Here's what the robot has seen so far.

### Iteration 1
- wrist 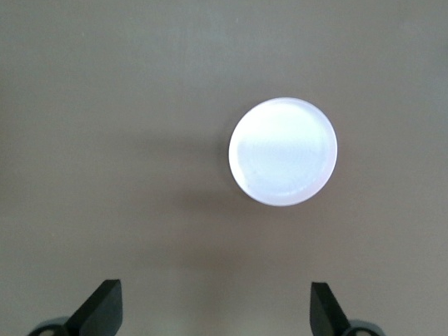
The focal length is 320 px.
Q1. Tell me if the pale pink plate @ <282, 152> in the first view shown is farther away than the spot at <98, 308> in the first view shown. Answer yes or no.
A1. Yes.

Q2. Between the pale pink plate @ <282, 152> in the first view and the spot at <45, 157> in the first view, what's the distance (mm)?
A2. 406 mm.


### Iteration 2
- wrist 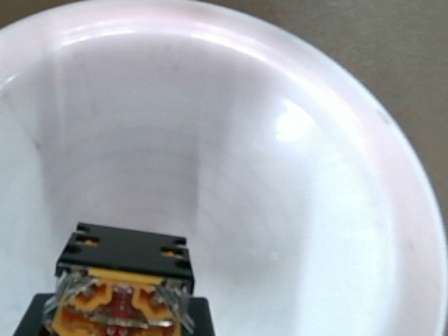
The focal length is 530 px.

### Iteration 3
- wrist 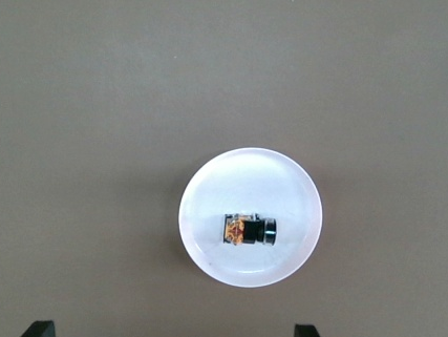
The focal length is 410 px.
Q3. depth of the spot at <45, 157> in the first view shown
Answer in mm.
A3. 560 mm.

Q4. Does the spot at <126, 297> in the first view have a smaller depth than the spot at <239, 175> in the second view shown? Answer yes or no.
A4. No.

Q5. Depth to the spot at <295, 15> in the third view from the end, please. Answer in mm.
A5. 509 mm.

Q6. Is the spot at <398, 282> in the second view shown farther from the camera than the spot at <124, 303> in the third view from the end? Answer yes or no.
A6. No.

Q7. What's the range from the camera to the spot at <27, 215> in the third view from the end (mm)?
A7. 585 mm.

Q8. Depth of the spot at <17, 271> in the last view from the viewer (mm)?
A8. 535 mm.

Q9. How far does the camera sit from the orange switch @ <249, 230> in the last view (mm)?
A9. 513 mm.

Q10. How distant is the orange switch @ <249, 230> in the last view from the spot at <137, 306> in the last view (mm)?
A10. 193 mm.

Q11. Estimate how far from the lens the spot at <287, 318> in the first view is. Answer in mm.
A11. 642 mm.

